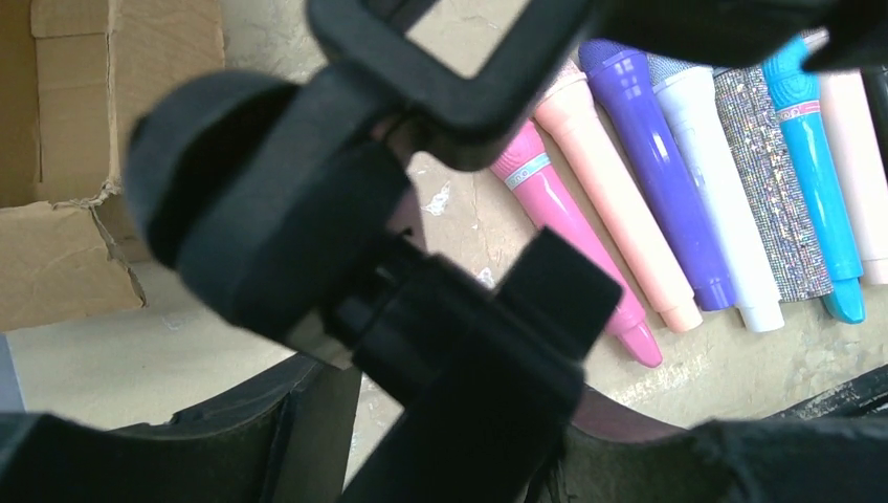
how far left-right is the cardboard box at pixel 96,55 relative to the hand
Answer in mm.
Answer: 268 mm to the left or so.
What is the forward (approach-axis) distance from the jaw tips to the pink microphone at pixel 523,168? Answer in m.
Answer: Close to 0.181 m.
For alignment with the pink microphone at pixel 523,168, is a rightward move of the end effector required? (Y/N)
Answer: Y
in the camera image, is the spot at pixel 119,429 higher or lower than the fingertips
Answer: In the camera image, the spot at pixel 119,429 appears lower than the fingertips.
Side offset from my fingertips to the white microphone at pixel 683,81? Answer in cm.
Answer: That's 18.4 cm to the right.
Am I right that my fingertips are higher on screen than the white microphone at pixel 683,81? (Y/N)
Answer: N.
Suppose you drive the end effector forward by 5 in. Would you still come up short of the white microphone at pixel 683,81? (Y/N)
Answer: Y
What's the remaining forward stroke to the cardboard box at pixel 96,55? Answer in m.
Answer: Approx. 0.266 m.
